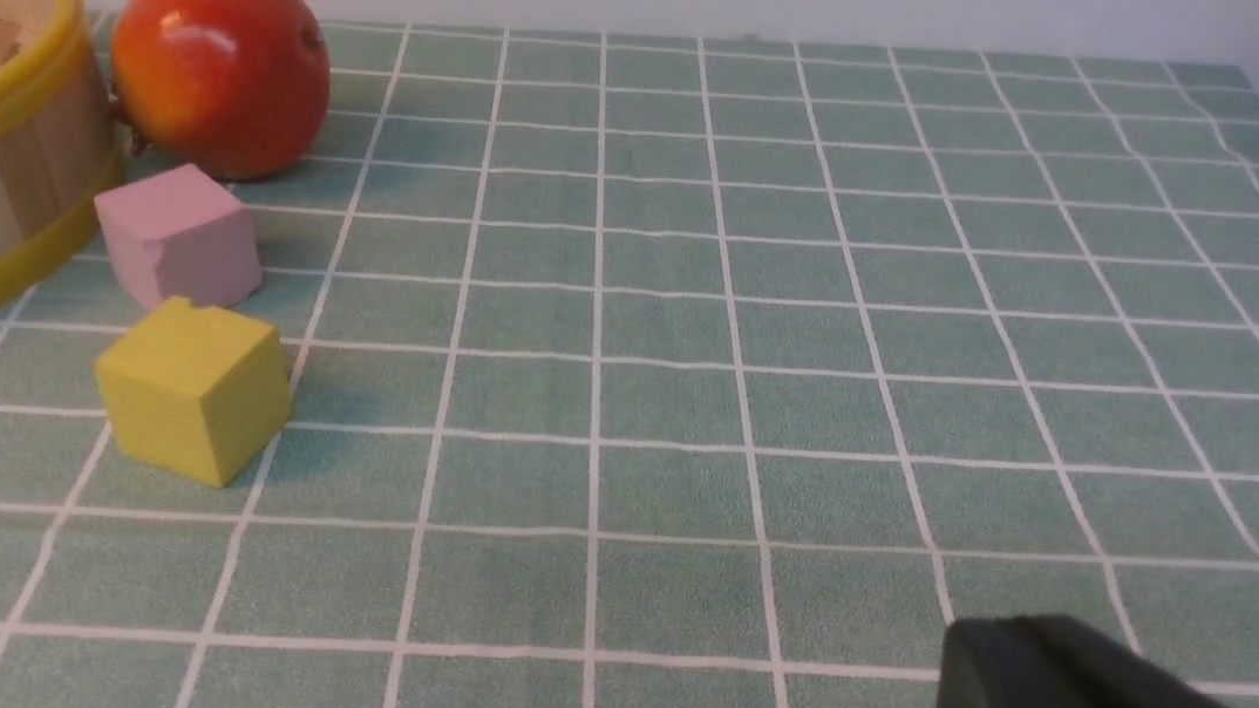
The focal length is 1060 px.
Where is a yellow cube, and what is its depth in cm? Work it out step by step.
Location: (190, 376)
Opposite edges: (100, 356), (286, 421)
Span in the image = √((286 − 100)² + (421 − 356)²) = 197 px
Actual span ≈ 5.5 cm
Distance from the camera = focal length × actual span ÷ span in the image = 1060 × 5.5 ÷ 197 = 29.6 cm
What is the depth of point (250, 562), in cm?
29.0
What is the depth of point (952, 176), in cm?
45.9
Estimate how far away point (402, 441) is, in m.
0.326
